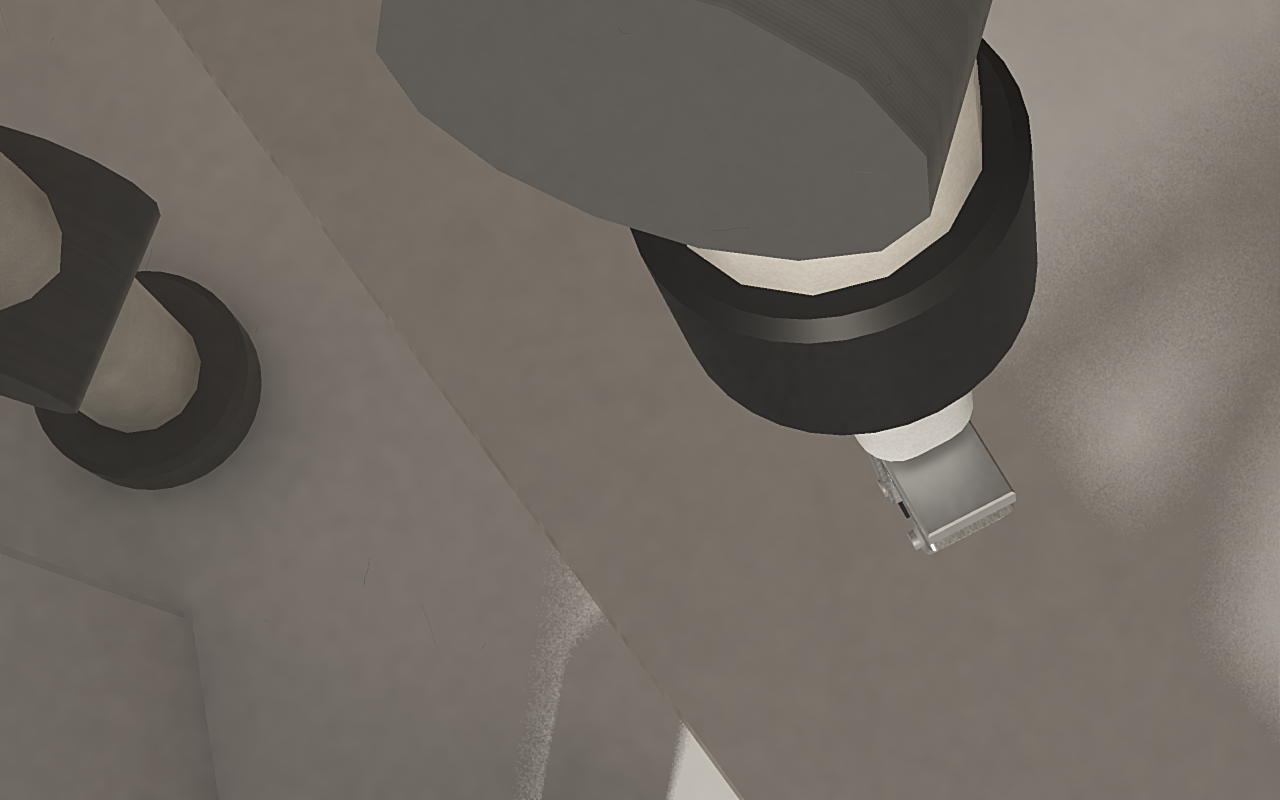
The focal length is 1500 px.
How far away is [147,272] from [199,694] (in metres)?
0.195

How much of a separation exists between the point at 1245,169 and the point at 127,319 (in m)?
1.256

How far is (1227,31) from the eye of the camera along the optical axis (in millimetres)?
1552

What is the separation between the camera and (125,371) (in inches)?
23.62

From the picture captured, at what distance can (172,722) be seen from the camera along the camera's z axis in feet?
2.036

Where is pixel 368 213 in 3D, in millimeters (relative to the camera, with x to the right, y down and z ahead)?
(-271, -186, 1490)

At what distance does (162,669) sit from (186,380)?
0.415ft

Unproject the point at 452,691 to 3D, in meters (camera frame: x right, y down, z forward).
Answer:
(-0.085, 0.132, 0.680)

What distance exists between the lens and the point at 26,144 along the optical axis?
516 millimetres

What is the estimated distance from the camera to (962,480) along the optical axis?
0.323 metres

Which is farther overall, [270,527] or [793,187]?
[270,527]

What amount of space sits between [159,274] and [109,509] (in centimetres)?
11.2

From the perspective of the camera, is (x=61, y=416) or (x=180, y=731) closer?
(x=180, y=731)

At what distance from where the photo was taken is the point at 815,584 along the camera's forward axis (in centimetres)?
140.8

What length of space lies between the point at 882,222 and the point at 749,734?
4.017ft

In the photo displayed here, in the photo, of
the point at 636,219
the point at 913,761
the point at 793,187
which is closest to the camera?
the point at 793,187

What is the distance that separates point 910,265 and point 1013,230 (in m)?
0.020

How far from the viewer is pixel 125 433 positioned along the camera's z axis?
0.670 meters

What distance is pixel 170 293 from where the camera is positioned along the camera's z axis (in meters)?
0.686

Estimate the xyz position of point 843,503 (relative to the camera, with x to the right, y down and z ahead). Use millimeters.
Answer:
(194, 99, 1427)

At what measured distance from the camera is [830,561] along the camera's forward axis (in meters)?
1.413

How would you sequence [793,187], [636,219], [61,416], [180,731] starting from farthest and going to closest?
[61,416], [180,731], [636,219], [793,187]
